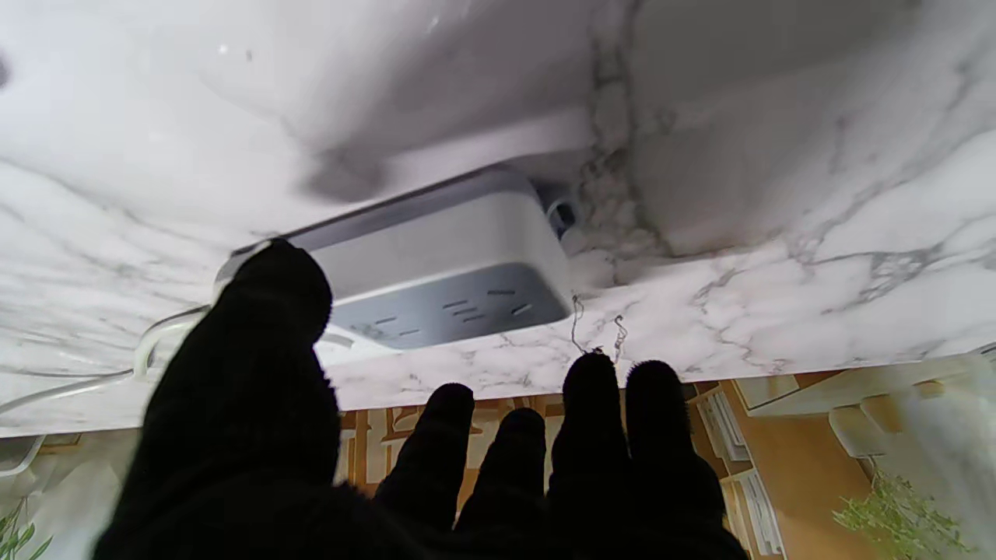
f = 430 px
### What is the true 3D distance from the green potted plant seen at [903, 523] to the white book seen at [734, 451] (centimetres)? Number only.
21

